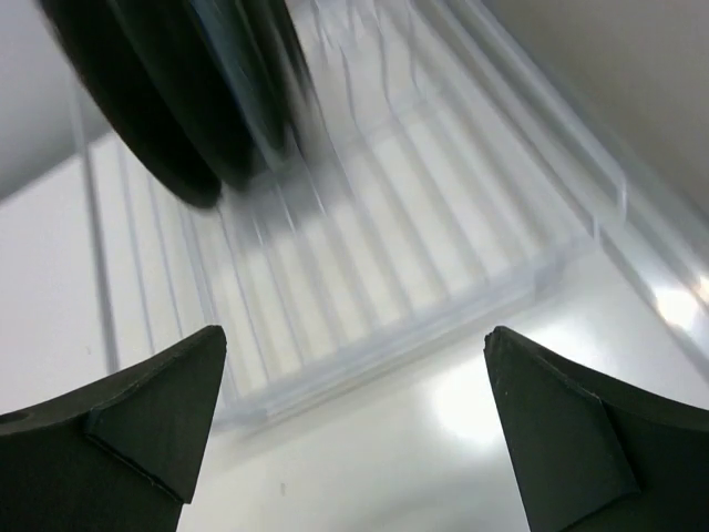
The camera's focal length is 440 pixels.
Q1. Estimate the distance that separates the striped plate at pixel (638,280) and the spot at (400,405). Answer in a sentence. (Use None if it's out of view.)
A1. None

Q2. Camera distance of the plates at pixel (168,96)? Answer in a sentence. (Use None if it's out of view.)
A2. It's about 0.280 m away.

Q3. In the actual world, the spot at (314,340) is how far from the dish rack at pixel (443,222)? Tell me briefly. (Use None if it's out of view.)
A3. Looks like 0.141 m.

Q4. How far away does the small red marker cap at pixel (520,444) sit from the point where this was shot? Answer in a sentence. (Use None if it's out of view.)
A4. None

